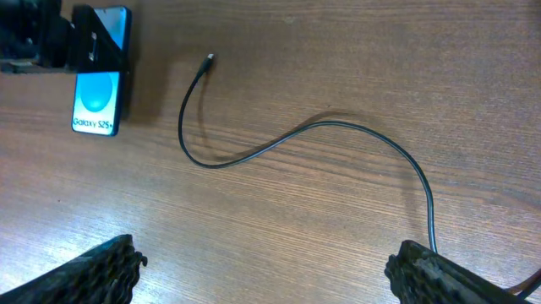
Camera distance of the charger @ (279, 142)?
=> 0.308 m
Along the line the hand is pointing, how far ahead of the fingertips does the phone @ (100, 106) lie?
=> 0.254 m
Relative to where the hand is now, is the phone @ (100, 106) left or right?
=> left
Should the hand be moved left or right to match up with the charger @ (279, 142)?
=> right
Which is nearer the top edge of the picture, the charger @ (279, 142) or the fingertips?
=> the charger @ (279, 142)
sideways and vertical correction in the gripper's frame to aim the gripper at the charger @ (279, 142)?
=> right by 0.011 m, down by 0.048 m
